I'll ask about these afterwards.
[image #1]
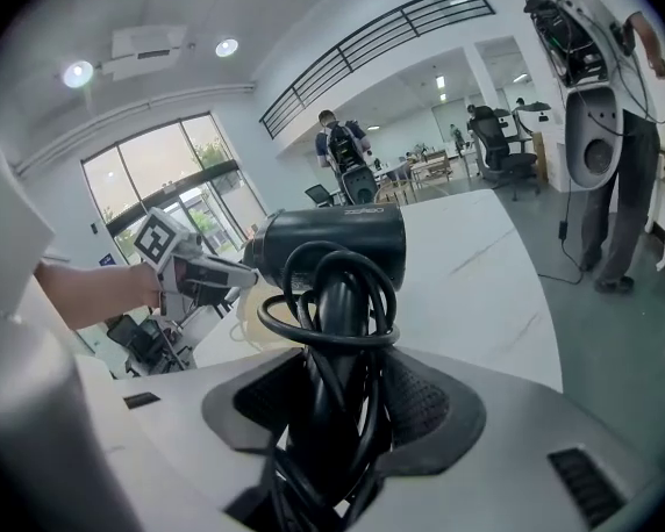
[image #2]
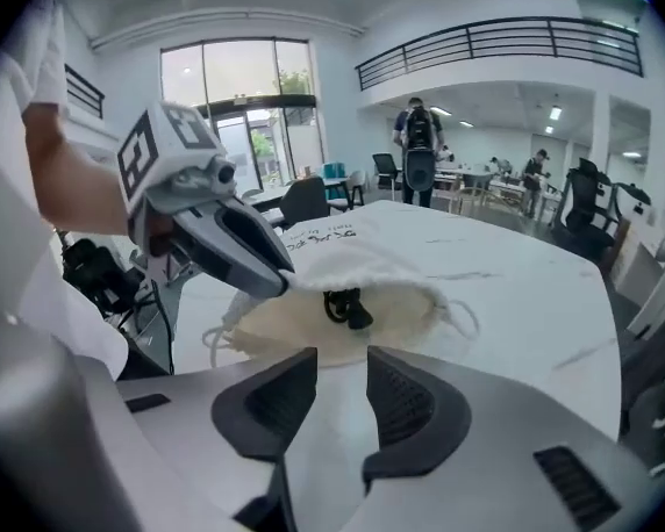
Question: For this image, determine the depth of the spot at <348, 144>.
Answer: 430.1 cm.

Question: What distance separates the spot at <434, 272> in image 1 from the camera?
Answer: 26.1 cm.

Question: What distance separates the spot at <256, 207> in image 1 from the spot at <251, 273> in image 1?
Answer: 519.5 cm.

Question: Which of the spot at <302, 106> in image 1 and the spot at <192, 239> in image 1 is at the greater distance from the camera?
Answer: The spot at <302, 106> in image 1.

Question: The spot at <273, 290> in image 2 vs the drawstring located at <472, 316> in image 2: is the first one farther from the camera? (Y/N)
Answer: N.

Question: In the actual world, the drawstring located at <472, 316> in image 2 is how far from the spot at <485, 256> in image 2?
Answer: 17.0 cm.

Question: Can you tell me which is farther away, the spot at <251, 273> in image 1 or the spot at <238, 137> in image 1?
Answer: The spot at <238, 137> in image 1.

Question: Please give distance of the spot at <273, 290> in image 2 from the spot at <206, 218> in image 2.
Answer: 8.2 cm.

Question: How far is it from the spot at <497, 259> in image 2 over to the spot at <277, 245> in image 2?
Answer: 37.5 cm.

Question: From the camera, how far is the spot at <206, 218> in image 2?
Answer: 12.6 cm.

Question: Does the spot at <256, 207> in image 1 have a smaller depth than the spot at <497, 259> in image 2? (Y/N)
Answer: N.

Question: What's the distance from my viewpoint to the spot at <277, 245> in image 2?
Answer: 17.1 cm.

